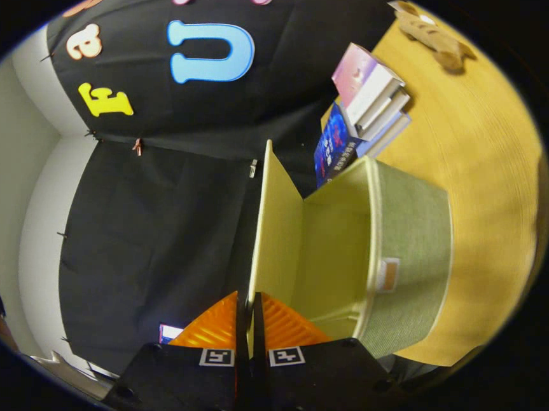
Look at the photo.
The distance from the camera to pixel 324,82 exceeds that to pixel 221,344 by 0.577 m.
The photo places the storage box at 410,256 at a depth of 0.184 m.
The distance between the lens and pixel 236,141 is 1.073 m.
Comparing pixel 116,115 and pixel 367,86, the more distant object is pixel 116,115.
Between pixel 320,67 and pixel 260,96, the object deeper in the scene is pixel 260,96.
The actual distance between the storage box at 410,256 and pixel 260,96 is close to 0.830 m.
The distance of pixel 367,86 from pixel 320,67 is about 0.383 m.
